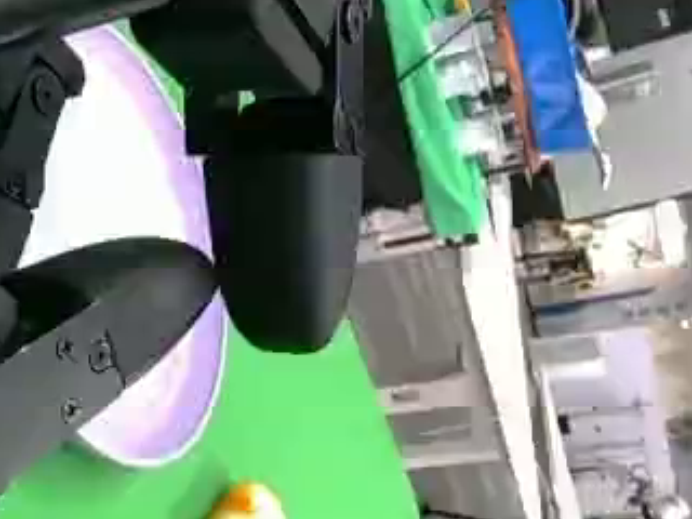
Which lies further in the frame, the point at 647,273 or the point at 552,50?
the point at 647,273

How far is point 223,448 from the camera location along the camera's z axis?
0.470 meters

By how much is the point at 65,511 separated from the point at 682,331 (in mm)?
4781

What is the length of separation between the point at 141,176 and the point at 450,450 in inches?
54.32

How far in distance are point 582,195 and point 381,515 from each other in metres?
0.998

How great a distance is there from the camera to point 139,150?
42.0 centimetres

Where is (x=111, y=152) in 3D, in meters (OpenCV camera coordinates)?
(-0.114, -0.052, 0.402)

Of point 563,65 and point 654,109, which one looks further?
point 654,109

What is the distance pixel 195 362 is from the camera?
412 millimetres

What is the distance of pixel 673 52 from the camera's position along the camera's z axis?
217.0 cm

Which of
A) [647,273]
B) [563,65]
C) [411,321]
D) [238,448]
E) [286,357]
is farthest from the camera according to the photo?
[647,273]

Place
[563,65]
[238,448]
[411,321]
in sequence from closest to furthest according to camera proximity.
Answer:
[238,448] < [563,65] < [411,321]

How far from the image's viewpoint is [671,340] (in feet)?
15.558

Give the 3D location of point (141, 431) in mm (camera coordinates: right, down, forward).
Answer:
(-88, 74, 364)

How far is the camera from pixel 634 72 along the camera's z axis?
81.29 inches

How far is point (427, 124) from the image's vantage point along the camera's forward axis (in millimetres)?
1144

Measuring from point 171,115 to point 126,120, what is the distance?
2.7 cm

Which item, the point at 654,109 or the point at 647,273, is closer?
the point at 654,109

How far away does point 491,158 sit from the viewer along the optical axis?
4.215ft

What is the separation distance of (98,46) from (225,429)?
0.222 metres

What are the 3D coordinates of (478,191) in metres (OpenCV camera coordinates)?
(0.190, -0.101, 1.272)

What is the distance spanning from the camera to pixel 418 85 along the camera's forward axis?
111.6 centimetres

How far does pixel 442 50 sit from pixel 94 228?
32.69 inches
